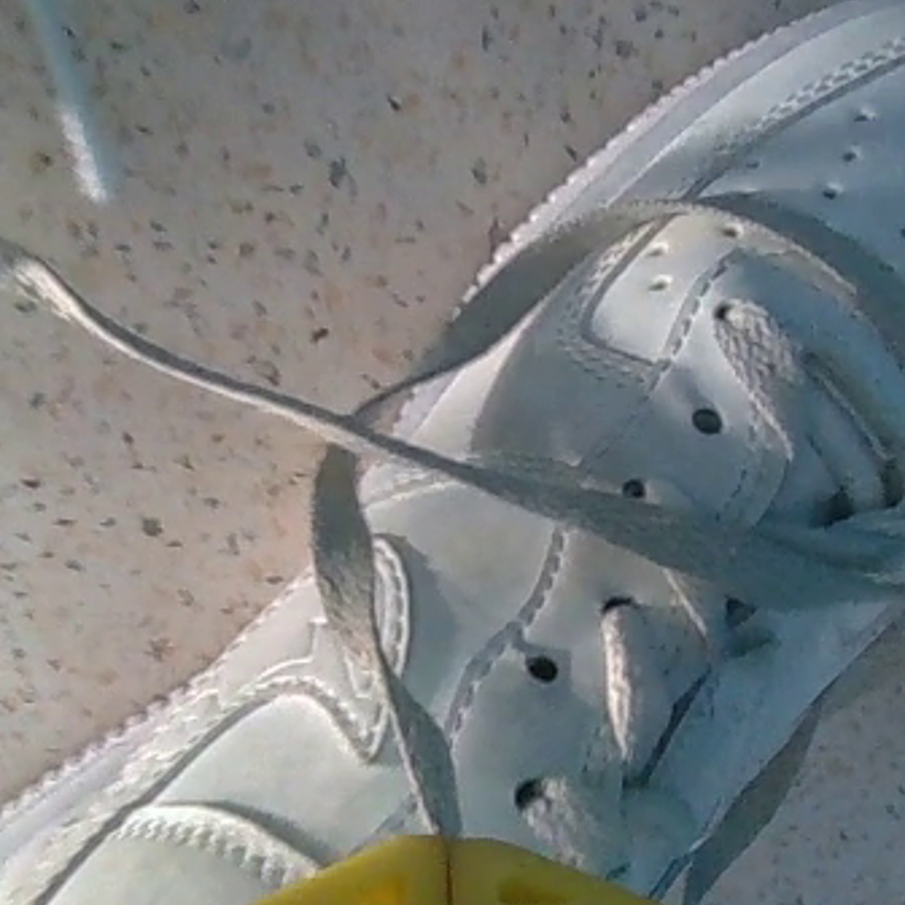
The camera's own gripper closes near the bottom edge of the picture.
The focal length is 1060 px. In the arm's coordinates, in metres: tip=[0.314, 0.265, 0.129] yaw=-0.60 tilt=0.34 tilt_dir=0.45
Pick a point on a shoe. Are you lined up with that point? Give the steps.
Shoe: at (723, 410)
Where the gripper would land: (416, 785)
Offset right in the image ≈ 0.043 m
Offset up in the image ≈ 0.038 m
Image right, in the arm's axes = (cos(yaw), sin(yaw)) = (cos(-0.60), sin(-0.60)) = (0.825, -0.565)
Image up, in the arm's axes = (-sin(yaw), cos(yaw)) = (0.565, 0.825)
Move = offset right × image right + offset up × image up = 0.043 × (0.825, -0.565) + 0.038 × (0.565, 0.825) = (0.057, 0.007) m
Target = tip + move = (0.314, 0.265) + (0.057, 0.007) = (0.371, 0.272) m
Distance to move = √(0.057² + 0.007²) = 0.057 m
Lined up (within 0.02 m)? 0.057 ≥ 0.02, so no
